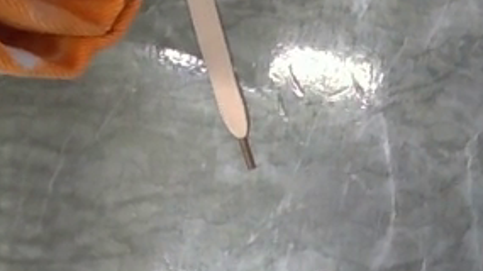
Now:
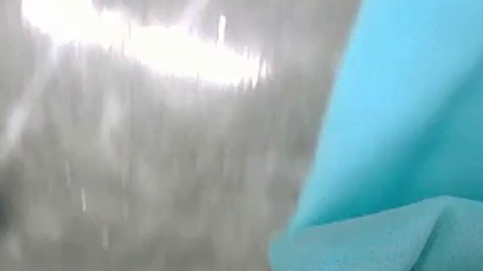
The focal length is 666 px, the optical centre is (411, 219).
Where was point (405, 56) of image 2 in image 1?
out of view
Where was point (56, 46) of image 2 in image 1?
out of view
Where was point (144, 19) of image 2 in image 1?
out of view
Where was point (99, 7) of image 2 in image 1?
out of view
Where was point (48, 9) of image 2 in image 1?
out of view
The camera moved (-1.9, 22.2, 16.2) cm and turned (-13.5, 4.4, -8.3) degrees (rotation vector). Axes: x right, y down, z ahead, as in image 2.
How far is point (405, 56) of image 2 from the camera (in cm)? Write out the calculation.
Same point in image 1: out of view, so can't triangulate
Depth by eye ≈ 20.4 cm
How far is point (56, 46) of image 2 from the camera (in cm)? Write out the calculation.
Same point in image 1: out of view, so can't triangulate
Depth by eye ≈ 21.3 cm
